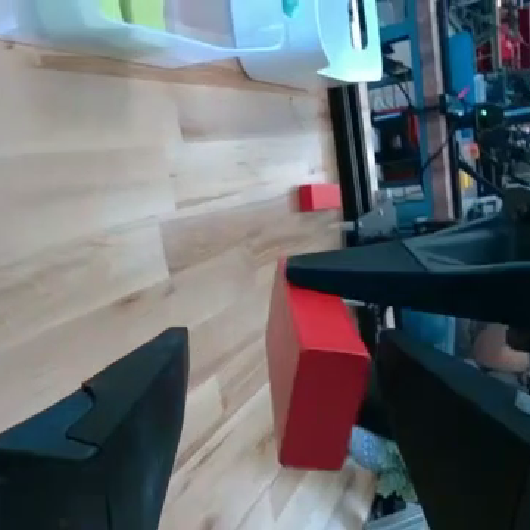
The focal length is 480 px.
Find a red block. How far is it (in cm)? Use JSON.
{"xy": [320, 359], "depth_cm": 11.1}
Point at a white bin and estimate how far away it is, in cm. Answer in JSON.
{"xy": [77, 27], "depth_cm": 23.1}
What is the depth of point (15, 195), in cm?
23.4
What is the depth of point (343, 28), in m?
0.53
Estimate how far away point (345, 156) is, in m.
0.63
